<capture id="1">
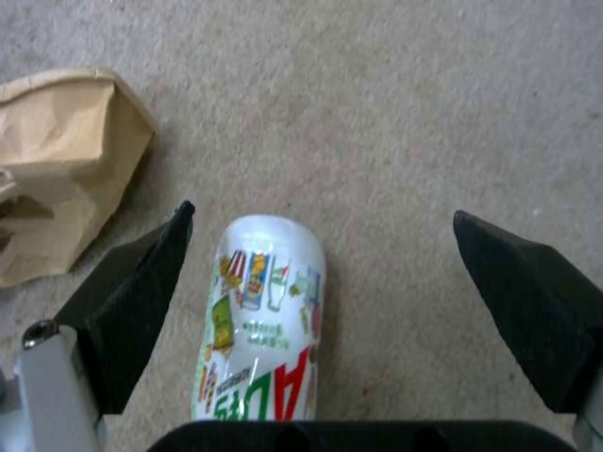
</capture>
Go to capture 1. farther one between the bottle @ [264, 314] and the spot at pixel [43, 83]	the spot at pixel [43, 83]
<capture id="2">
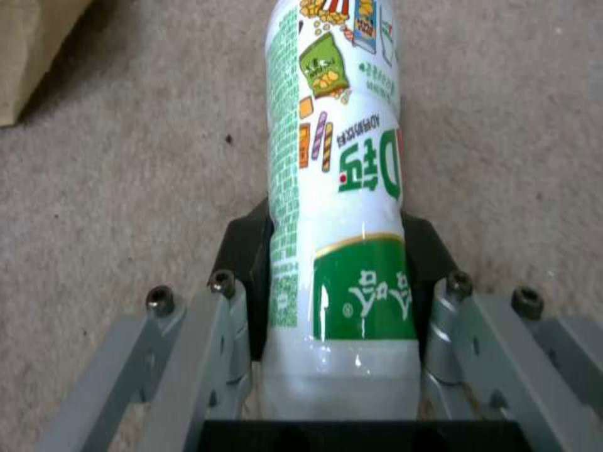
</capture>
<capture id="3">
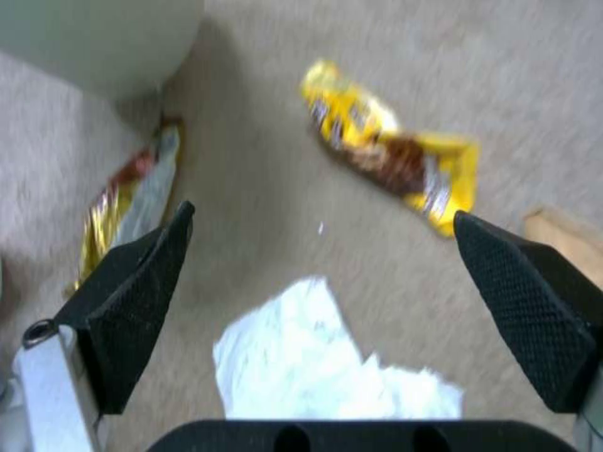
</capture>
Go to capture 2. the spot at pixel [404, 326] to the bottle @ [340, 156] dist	0.04 m
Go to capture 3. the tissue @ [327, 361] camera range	0.25 m
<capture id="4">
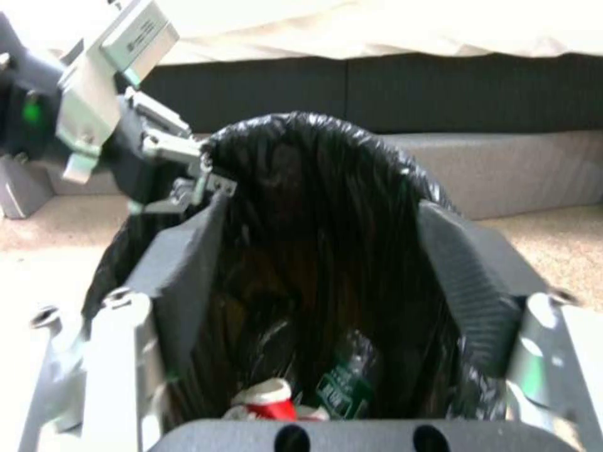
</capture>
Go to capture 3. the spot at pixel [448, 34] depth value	0.37 m
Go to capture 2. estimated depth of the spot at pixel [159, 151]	0.14 m
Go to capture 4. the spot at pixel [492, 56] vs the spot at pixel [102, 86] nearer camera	the spot at pixel [102, 86]
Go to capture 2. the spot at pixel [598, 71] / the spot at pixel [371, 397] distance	0.17 m
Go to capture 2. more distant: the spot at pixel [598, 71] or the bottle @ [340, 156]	the spot at pixel [598, 71]
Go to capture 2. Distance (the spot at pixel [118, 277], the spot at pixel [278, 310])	0.08 m
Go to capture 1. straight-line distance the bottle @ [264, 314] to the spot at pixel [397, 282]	0.08 m
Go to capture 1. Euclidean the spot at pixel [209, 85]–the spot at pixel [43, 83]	0.09 m
